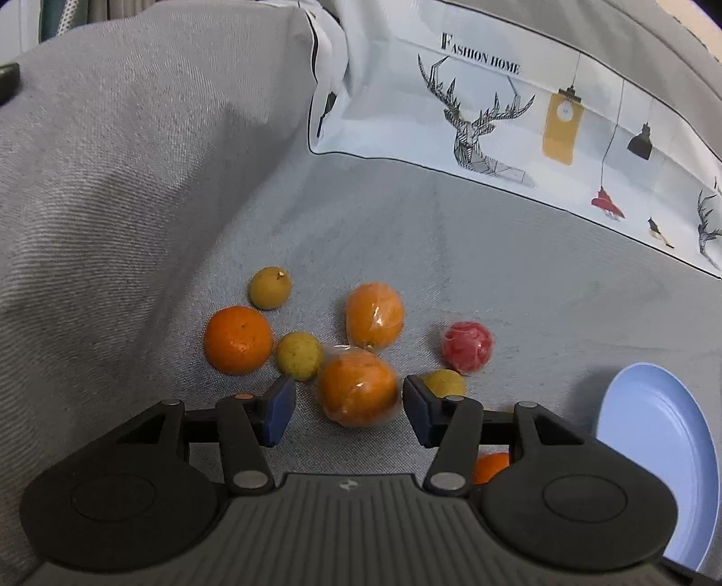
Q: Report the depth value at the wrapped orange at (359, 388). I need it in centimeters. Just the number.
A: 15.3
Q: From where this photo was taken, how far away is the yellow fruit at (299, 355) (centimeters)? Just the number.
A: 18.1
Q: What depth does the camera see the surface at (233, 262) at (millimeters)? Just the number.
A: 223
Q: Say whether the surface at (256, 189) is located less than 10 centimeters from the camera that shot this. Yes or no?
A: No.
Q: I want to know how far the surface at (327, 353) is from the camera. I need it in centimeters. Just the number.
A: 20.4
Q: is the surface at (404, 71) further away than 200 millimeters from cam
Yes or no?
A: Yes.
